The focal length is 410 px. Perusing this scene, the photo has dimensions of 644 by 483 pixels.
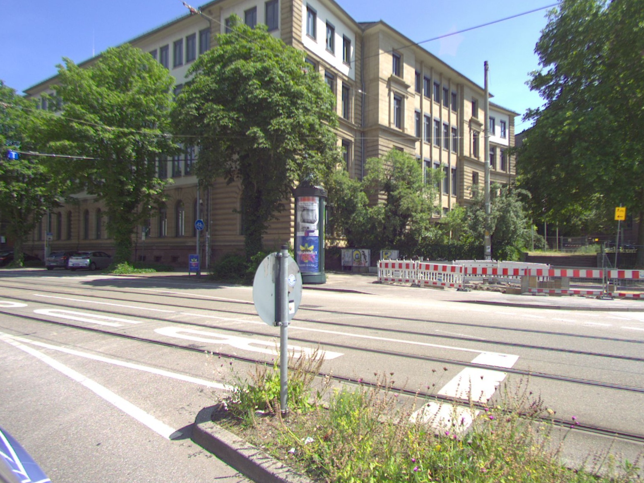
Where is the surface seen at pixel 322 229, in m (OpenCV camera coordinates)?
(0.03, -0.55, 19.32)

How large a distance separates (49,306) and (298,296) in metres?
7.39

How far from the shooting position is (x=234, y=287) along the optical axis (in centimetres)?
1910

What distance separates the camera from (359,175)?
112 ft

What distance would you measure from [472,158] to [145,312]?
41.6 metres

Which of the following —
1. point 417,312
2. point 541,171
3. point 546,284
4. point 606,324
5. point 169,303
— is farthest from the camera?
point 541,171

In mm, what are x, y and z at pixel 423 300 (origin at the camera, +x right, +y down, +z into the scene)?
(3502, 1968, 14112)

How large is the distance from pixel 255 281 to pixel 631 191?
74.3 ft

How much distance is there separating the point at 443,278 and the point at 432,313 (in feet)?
34.5

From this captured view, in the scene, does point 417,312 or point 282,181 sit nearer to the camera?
point 417,312

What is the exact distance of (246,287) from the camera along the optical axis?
19.8 meters

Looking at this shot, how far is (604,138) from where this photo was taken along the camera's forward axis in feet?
84.6

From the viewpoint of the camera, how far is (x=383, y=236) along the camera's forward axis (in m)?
27.2

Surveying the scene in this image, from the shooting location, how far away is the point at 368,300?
13.7 m

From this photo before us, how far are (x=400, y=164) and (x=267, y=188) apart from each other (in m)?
10.0

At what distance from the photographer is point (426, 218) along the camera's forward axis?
82.1 ft

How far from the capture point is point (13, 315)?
10.0 meters

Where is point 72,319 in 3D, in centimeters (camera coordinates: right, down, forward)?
(-553, 169, 936)

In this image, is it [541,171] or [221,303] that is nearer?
[221,303]

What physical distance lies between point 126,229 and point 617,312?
87.0ft

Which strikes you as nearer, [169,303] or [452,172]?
[169,303]

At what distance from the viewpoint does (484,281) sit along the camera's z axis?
19.1 metres

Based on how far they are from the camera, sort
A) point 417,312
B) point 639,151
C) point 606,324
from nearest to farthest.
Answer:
point 606,324 < point 417,312 < point 639,151
